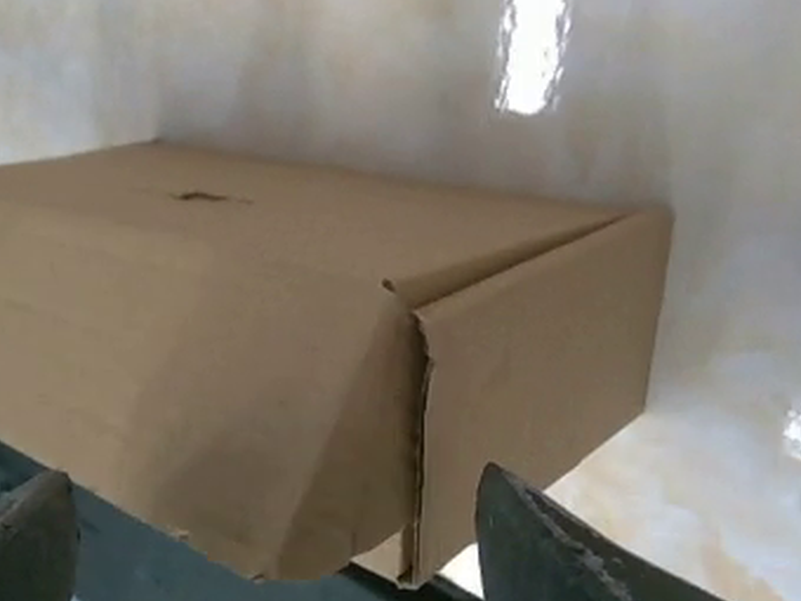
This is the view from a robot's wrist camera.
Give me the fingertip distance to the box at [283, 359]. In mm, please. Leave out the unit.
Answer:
21
